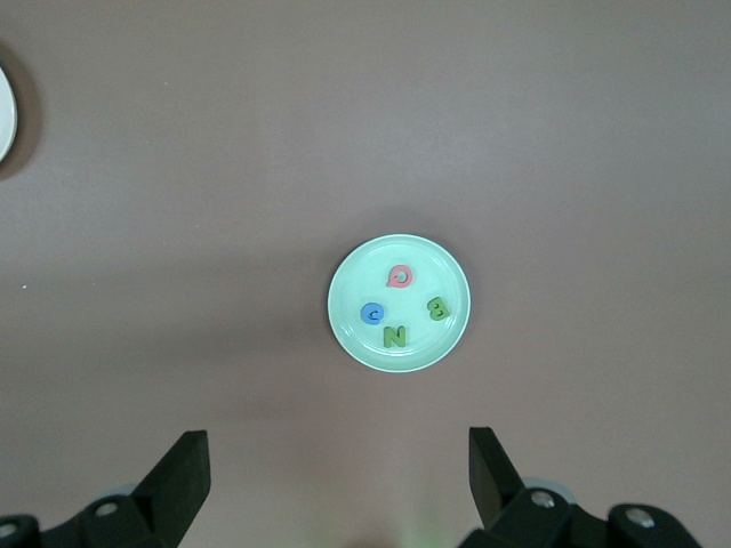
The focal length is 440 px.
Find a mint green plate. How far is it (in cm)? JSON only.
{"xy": [400, 290], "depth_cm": 63.1}
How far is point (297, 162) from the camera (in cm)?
60.1
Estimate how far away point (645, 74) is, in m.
0.58
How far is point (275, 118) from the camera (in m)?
0.59
